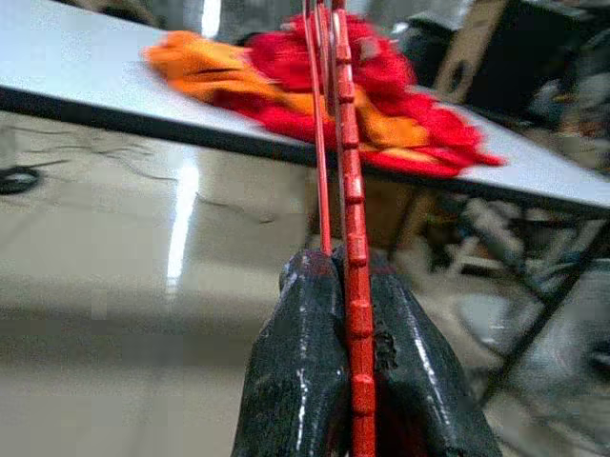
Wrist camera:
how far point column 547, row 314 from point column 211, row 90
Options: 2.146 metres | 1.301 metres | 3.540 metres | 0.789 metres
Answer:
0.789 metres
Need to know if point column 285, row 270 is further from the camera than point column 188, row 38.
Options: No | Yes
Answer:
No
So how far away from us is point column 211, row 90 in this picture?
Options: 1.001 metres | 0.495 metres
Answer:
0.495 metres
